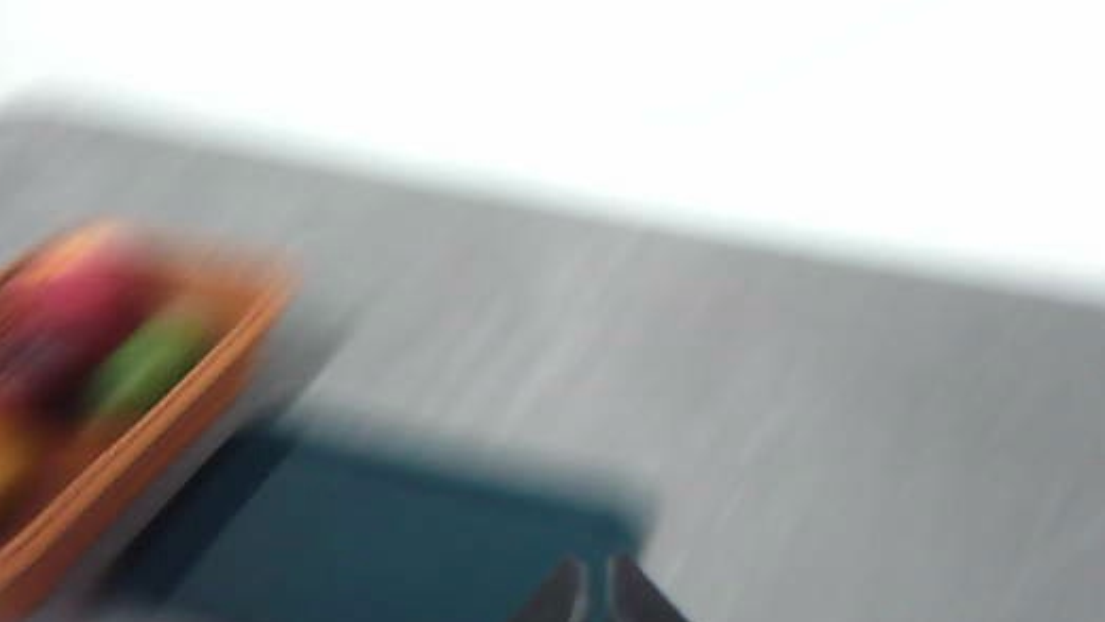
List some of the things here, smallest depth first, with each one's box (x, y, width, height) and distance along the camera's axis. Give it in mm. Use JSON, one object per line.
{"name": "green fruit", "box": [85, 310, 125, 108], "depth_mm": 578}
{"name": "red fruit", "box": [4, 227, 147, 134], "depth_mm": 607}

